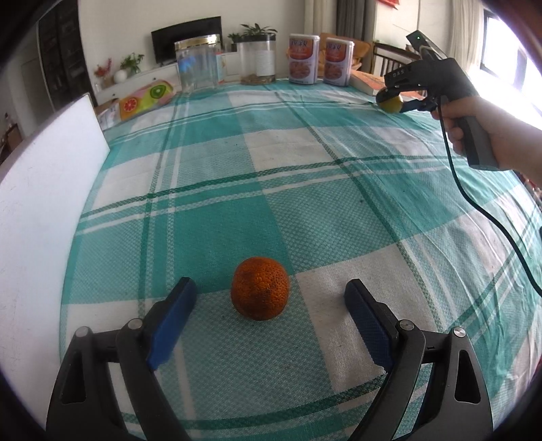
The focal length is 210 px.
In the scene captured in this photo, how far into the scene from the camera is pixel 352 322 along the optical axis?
0.334 feet

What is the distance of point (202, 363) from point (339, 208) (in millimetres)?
140

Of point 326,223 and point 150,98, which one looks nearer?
point 326,223

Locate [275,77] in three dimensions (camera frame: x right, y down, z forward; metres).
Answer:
(0.016, -0.324, 0.381)

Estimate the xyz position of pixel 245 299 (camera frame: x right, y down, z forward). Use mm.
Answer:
(-10, 34, 90)

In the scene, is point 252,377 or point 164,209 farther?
point 164,209

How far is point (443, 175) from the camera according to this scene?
0.191 meters

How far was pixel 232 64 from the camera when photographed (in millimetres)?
1942

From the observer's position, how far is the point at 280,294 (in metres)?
0.093

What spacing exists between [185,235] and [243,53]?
16.21 inches

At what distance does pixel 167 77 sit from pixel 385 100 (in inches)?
103.30

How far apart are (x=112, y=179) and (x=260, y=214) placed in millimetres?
180

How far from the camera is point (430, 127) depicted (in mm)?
287

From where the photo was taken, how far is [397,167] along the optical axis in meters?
0.192

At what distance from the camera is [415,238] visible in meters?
0.134

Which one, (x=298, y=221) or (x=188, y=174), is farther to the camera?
(x=188, y=174)

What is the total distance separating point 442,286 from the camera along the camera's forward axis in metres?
0.108

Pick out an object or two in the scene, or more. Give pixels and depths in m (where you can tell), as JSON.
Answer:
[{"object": "rough orange mandarin", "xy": [260, 288], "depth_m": 0.090}, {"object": "checked desk", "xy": [304, 163], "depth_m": 0.190}, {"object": "tablecloth", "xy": [304, 190], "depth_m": 0.165}, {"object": "white board", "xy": [44, 190]}, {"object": "clear jar", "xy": [196, 64]}]
